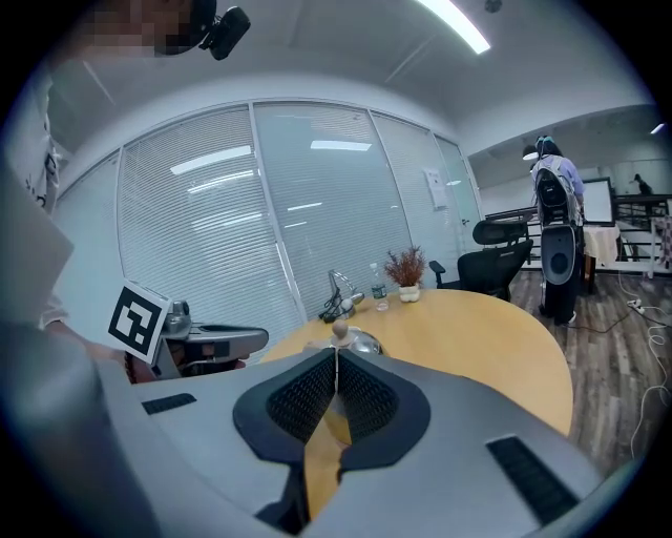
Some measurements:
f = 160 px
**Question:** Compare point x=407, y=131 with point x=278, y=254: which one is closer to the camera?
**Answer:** point x=278, y=254

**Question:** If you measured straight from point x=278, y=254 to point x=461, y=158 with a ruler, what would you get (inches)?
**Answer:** 129.3 inches

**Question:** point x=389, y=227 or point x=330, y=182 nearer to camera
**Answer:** point x=330, y=182

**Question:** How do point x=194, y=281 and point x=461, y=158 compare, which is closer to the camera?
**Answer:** point x=194, y=281

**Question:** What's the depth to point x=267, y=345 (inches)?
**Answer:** 34.9 inches

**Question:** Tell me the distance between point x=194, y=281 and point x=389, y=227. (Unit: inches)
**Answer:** 55.3 inches

